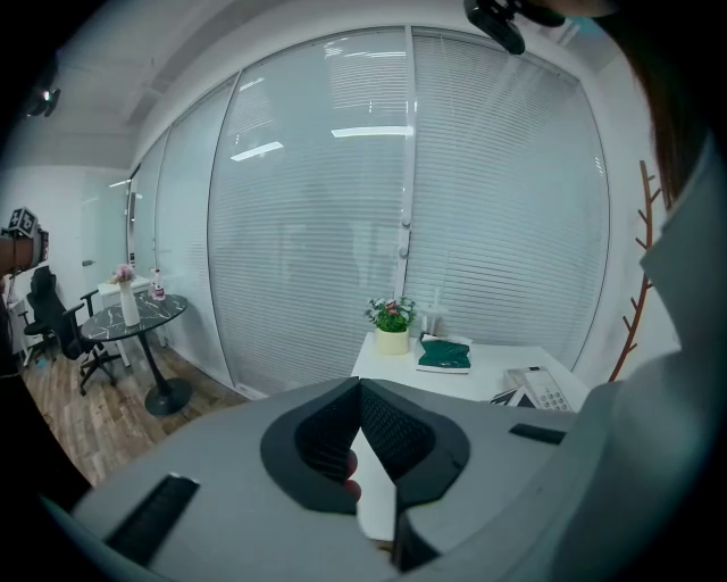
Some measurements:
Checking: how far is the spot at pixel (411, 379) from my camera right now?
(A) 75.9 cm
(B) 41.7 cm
B
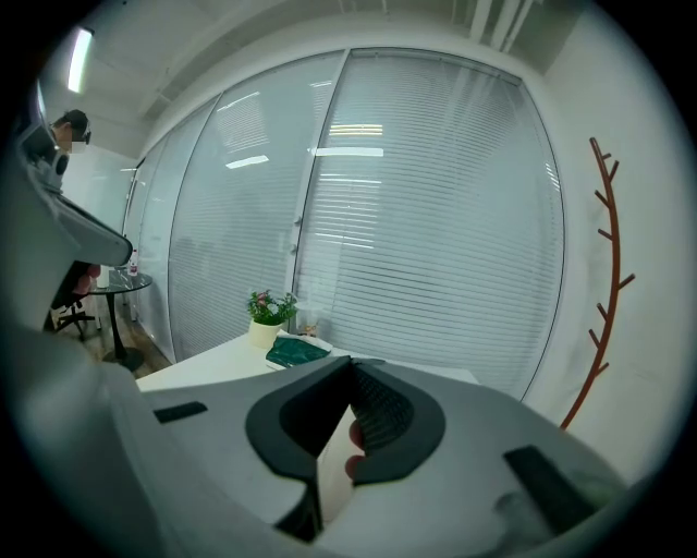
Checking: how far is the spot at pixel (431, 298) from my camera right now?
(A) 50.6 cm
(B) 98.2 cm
A
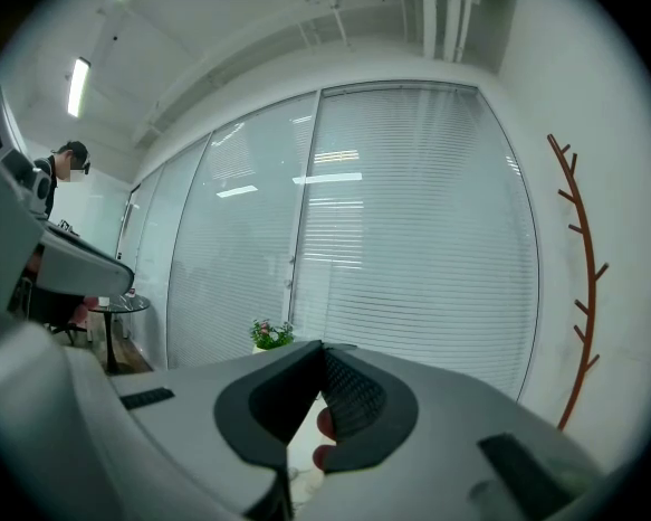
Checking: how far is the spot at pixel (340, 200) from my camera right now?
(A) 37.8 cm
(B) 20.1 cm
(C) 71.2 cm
C
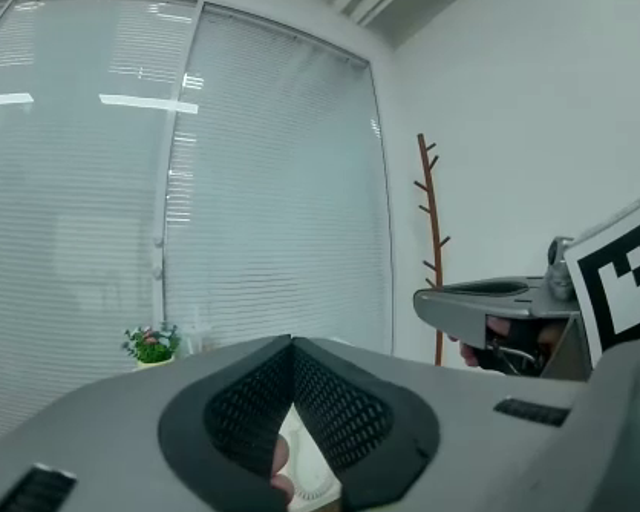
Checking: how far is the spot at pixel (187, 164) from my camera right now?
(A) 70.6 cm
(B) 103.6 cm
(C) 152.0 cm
A
